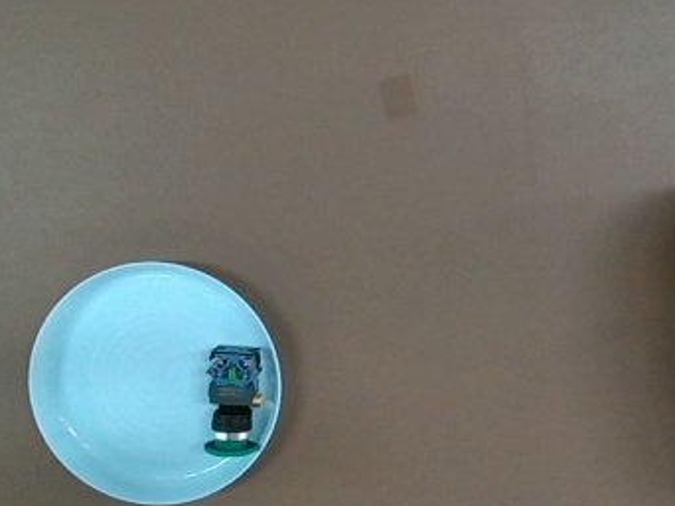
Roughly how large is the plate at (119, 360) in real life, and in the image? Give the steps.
Physical size ~ 18.5 cm
Edges: (30, 383), (281, 383)
Apparent size = 281 - 30 = 251 px
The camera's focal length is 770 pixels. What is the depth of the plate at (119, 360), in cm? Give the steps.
Depth = focal length * physical size / apparent size = 770 * 18.5 / 251 = 56.8 cm
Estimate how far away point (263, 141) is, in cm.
57.0
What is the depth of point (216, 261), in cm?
57.8
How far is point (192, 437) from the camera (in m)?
0.588
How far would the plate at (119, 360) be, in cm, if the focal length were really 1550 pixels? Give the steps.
Depth = focal length * physical size / apparent size = 1550 * 18.5 / 251 = 114.2 cm
